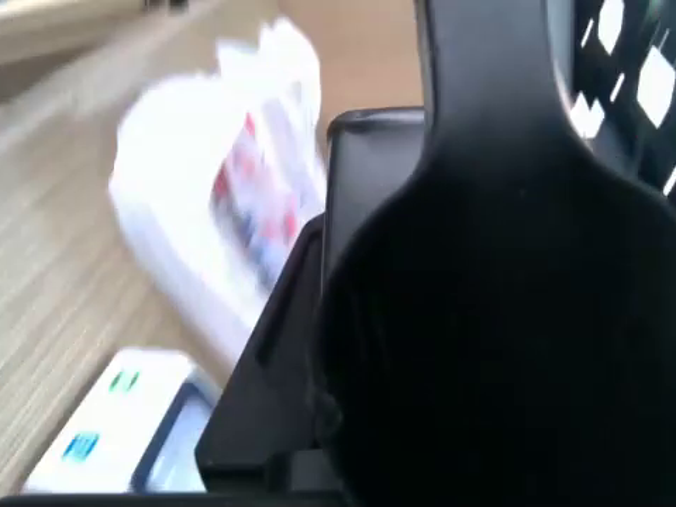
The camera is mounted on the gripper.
Tell me the distance from the viewpoint to the spot at pixel (83,123). [cm]

33.9

Tell me the distance from the viewpoint to the spot at pixel (65,241). [cm]

32.3

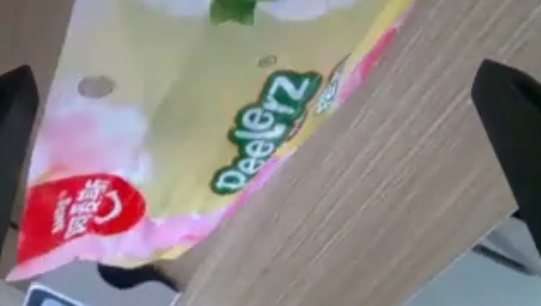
Tell me the distance from the viewpoint to the spot at pixel (347,250). [cm]

41.0

Tell me the distance from the viewpoint to the spot at pixel (313,180). [cm]

38.4

